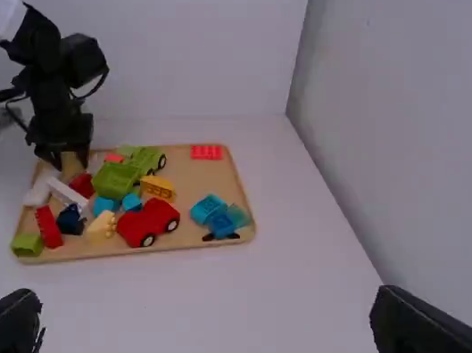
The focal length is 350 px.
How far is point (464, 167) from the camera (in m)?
0.400
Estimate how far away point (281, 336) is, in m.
0.445
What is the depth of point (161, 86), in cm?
79.3
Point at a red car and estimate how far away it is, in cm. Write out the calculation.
Pixel: (139, 227)
Edge pixels: (124, 238), (172, 207)
Size in the image = sqrt((172 - 124)**2 + (238 - 207)**2) = 57 px
Real size ~ 9.0 cm
Depth = focal length * real size / size in the image = 350 * 9.0 / 57 = 55.3 cm
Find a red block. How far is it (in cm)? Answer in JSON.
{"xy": [50, 233], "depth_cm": 51.4}
